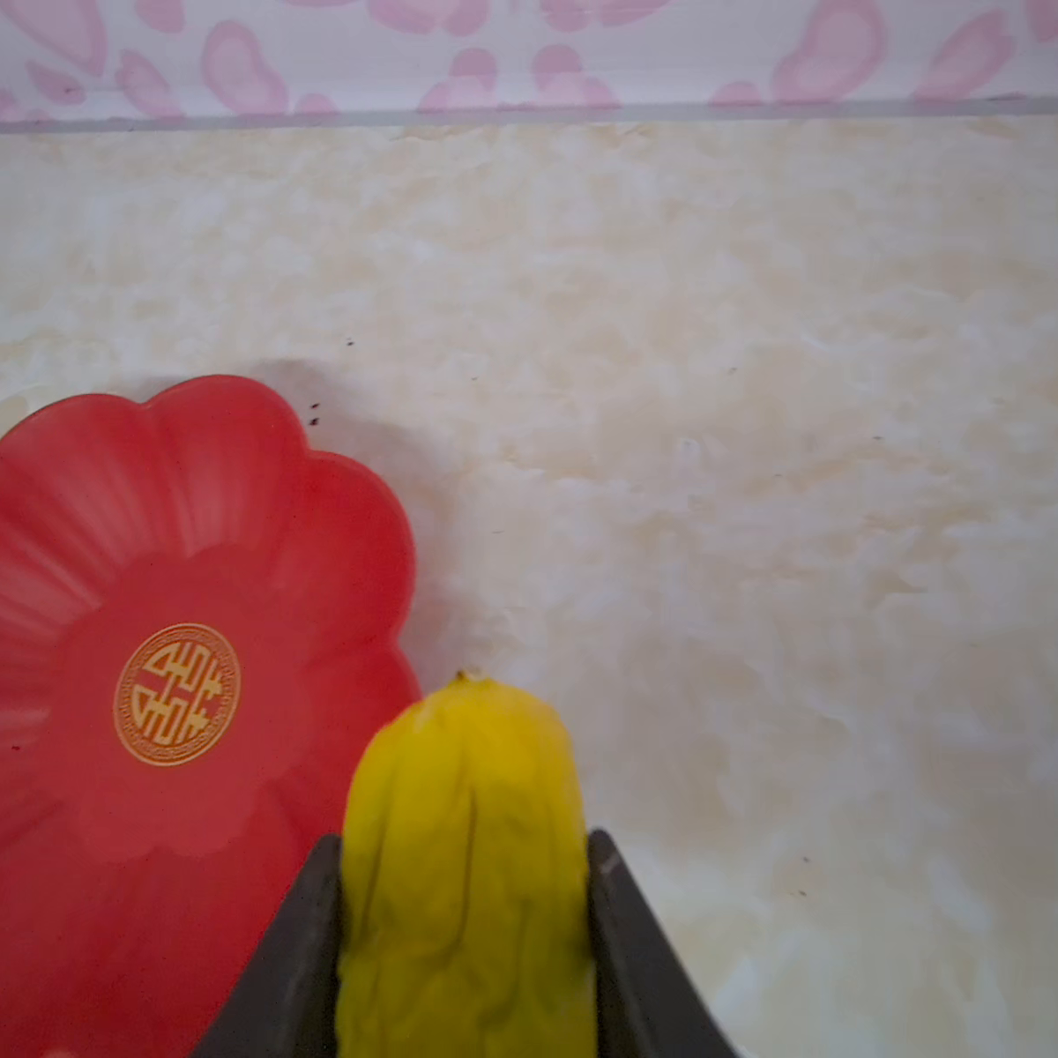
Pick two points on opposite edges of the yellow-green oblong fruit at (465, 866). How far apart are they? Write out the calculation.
Physical span ≈ 3.3 cm
Edges: (342, 866), (587, 866)
Span in the image = 587 − 342 = 245 px
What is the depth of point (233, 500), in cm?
28.7
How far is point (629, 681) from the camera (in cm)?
25.4
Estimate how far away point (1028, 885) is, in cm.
21.5
